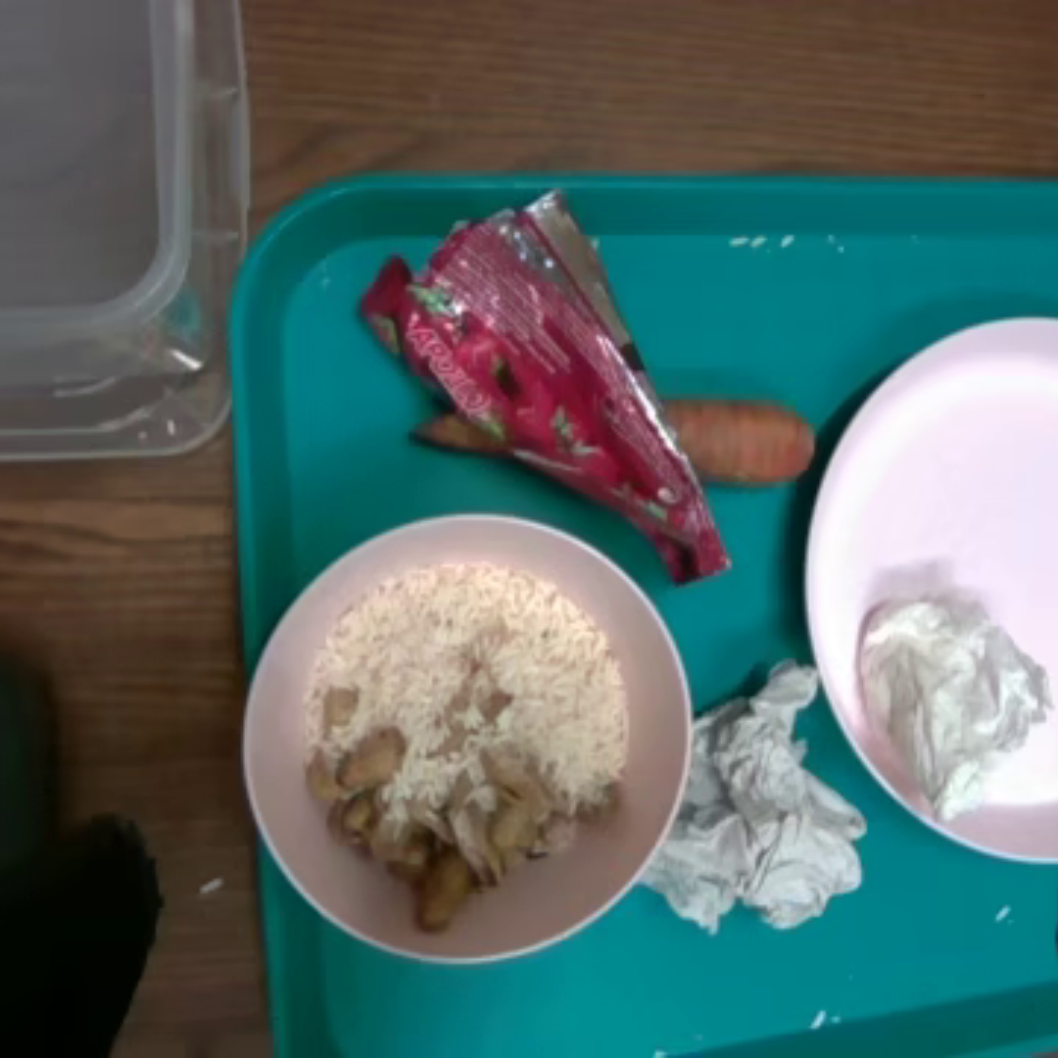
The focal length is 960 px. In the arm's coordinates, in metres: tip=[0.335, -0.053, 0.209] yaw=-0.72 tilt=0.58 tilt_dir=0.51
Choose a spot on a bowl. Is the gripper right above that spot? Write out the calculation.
Bowl: at (565, 886)
Going straight down, the gripper lands at: (468, 705)
Gap right in the picture ≈ 0.029 m
Gap up in the picture ≈ -0.052 m
Picture right, in the arm's axes = (cos(yaw), sin(yaw)) = (cos(-0.72), sin(-0.72)) = (0.752, -0.659)
Picture up, in the arm's axes = (-sin(yaw), cos(yaw)) = (0.659, 0.752)
Move = gap right × picture right + gap up × picture up = 0.029 × (0.752, -0.659) + (-0.052) × (0.659, 0.752) = (-0.012, -0.058) m
New position = tip + move = (0.335, -0.053) + (-0.012, -0.058) = (0.323, -0.111) m
Distance to move = √((-0.012)² + (-0.058)²) = 0.059 m
Lined up (within 0.02 m)? 0.059 ≥ 0.02, so no
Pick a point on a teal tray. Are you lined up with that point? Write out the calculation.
Teal tray: at (918, 974)
Going straight down, the gripper lands at: (468, 705)
Gap right in the picture ≈ 0.158 m
Gap up in the picture ≈ -0.097 m
Picture right, in the arm's axes = (cos(yaw), sin(yaw)) = (cos(-0.72), sin(-0.72)) = (0.752, -0.659)
Picture up, in the arm's axes = (-sin(yaw), cos(yaw)) = (0.659, 0.752)
Move = gap right × picture right + gap up × picture up = 0.158 × (0.752, -0.659) + (-0.097) × (0.659, 0.752) = (0.055, -0.177) m
New position = tip + move = (0.335, -0.053) + (0.055, -0.177) = (0.390, -0.230) m
Distance to move = √(0.055² + (-0.177)²) = 0.185 m
Lined up (within 0.02 m)? 0.185 ≥ 0.02, so no
